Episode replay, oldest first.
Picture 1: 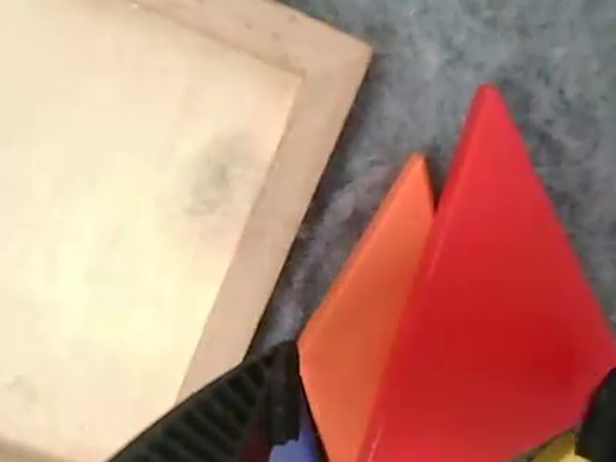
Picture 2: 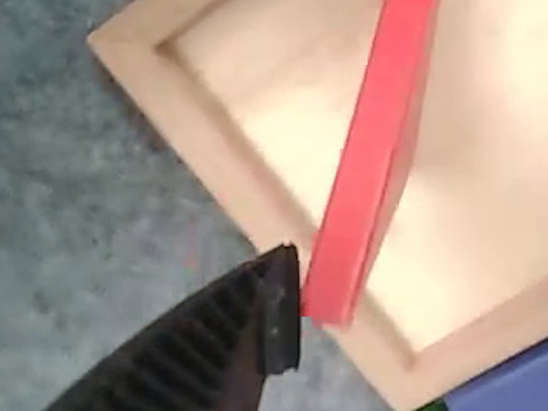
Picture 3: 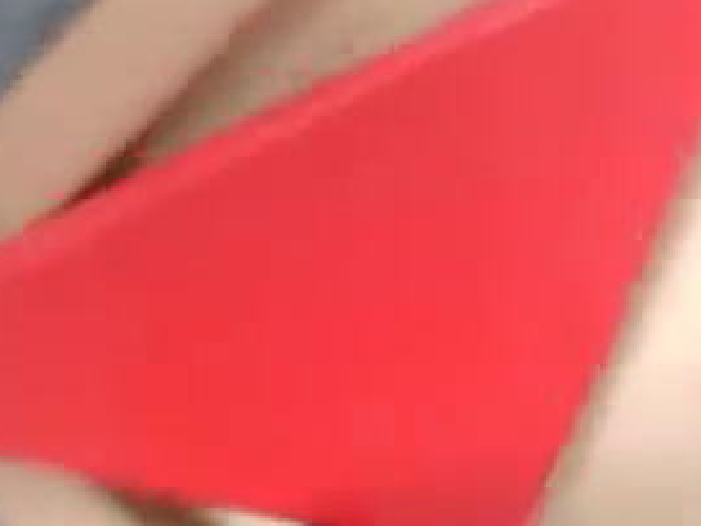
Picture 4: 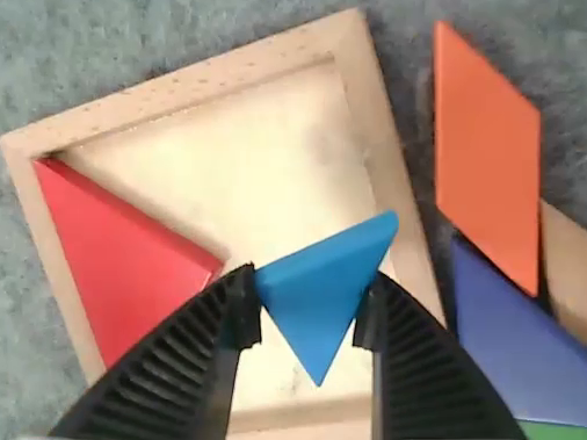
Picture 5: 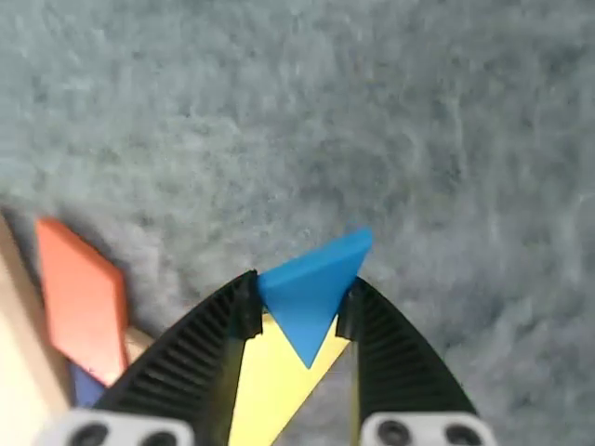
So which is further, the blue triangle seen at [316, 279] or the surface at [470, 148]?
I think the surface at [470, 148].

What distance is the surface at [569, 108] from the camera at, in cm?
13.7 cm or so.

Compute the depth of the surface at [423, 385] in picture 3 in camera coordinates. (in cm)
Roughly 11.3 cm from the viewpoint.

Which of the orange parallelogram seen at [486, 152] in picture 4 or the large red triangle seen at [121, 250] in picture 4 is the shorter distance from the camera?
That would be the orange parallelogram.

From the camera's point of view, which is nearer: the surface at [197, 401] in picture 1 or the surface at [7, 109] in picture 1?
The nearer one is the surface at [197, 401] in picture 1.

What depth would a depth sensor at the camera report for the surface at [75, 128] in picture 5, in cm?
That's 15.5 cm.

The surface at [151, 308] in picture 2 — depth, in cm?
Its depth is about 20.8 cm.

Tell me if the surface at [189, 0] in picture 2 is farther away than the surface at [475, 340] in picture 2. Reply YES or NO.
NO

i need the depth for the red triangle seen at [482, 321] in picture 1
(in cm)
The camera is 12.7 cm from the red triangle seen at [482, 321] in picture 1.

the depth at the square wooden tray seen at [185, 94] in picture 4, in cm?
15.6 cm, roughly.

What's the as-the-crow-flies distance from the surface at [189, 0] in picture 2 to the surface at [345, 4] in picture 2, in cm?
Looks like 3.4 cm.

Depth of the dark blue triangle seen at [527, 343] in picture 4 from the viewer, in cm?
It's roughly 13.9 cm from the lens.

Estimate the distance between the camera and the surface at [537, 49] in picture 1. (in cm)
13.0 cm.

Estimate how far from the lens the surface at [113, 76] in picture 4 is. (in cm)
I'd say 17.3 cm.

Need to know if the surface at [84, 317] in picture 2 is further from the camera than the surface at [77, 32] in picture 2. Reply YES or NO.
YES

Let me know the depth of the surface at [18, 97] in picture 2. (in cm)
Somewhere near 18.5 cm.

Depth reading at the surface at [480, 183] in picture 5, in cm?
Somewhere near 14.5 cm.

